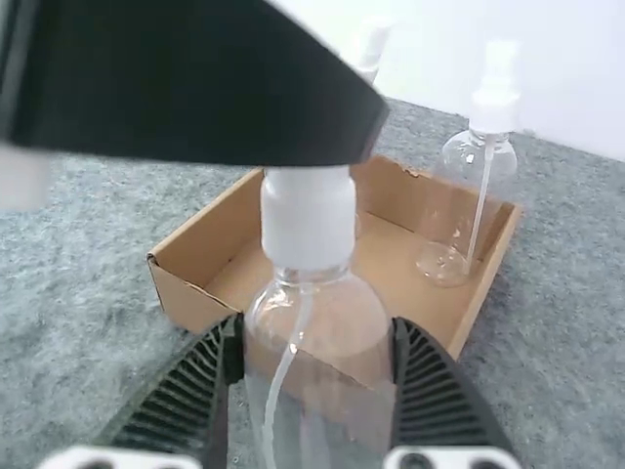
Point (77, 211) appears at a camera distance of 13in.
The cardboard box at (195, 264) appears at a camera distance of 11in.
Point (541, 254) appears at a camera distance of 13in.
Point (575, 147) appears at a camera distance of 18in.
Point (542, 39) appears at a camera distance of 16in.
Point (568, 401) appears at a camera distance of 10in.
